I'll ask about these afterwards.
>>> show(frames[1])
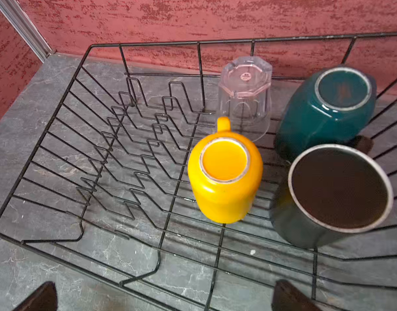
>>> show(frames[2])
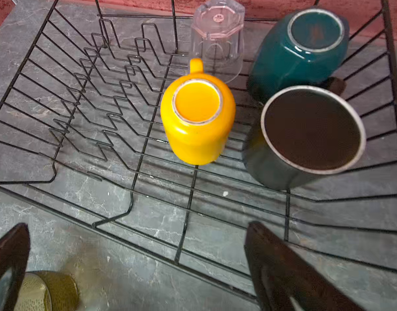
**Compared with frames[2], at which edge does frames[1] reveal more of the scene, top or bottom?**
top

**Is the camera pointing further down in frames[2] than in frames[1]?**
yes

